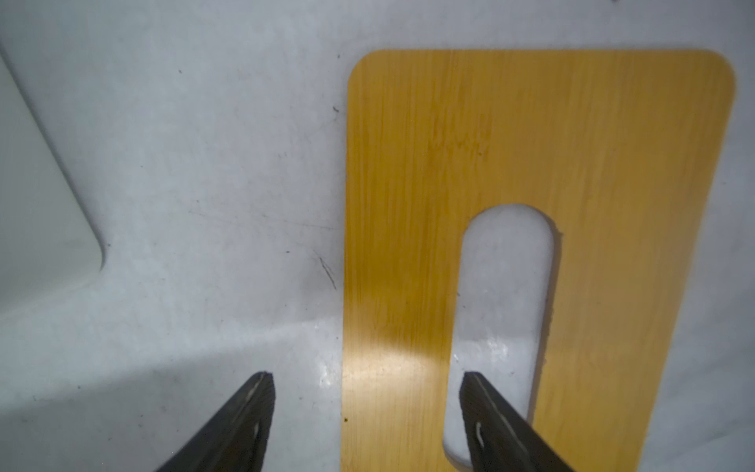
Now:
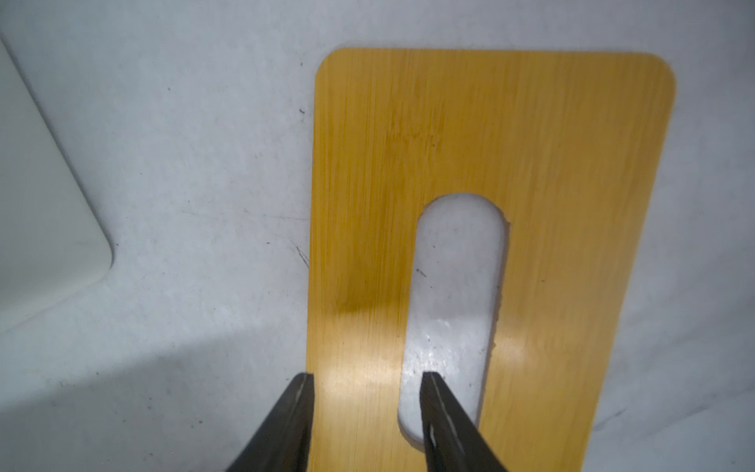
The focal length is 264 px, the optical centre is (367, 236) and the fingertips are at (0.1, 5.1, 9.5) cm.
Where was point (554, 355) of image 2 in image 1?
[607, 368]
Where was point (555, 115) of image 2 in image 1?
[609, 119]
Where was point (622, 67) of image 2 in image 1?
[681, 65]
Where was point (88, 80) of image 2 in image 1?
[80, 53]
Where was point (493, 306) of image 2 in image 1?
[541, 323]
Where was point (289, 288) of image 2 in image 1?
[308, 301]
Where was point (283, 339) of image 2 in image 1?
[298, 355]
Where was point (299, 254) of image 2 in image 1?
[322, 265]
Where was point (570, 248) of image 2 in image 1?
[624, 260]
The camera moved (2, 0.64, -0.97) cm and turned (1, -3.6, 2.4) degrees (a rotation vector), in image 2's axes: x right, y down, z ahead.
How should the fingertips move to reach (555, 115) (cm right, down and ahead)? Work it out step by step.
In image 1: (609, 119)
Lens distortion: small
Without the rotation = (609, 119) rotated by (-1, 3.6, -2.4) degrees = (634, 107)
Parallax in x = 634 - 555 = 79 px
Pixels from centre = 634 - 367 = 267 px
Depth = (focal length · move right - pixels from centre · move ahead) / parallax = (264 · 2 - 267 · (-0.97)) / 79 = (528 - (-258.99)) / 79 = 786.99 / 79 = 10.0 cm
Right of the camera ≈ 7.1 cm
Down from the camera ≈ -4.3 cm
From the fingertips = (right, down, depth) - fingertips = (7.1, -4.3, 10.0) - (0.1, 5.1, 9.5) = (7.0, -9.4, 0.5) cm
Is that point where the fingertips would close? no
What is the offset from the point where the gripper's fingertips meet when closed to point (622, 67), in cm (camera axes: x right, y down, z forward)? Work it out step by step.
In image 1: (681, 65)
Lens distortion: small
Without the rotation = (681, 65) rotated by (-1, 3.6, -2.4) degrees = (712, 44)
Parallax in x = 712 - 622 = 90 px
Pixels from centre = 712 - 367 = 345 px
Depth = (focal length · move right - pixels from centre · move ahead) / parallax = (264 · 2 - 345 · (-0.97)) / 90 = (528 - (-334.65)) / 90 = 862.65 / 90 = 9.6 cm
Right of the camera ≈ 9.3 cm
Down from the camera ≈ -5.7 cm
From the fingertips = (right, down, depth) - fingertips = (9.3, -5.7, 9.6) - (0.1, 5.1, 9.5) = (9.2, -10.8, 0.1) cm
Is that point where the fingertips would close? no
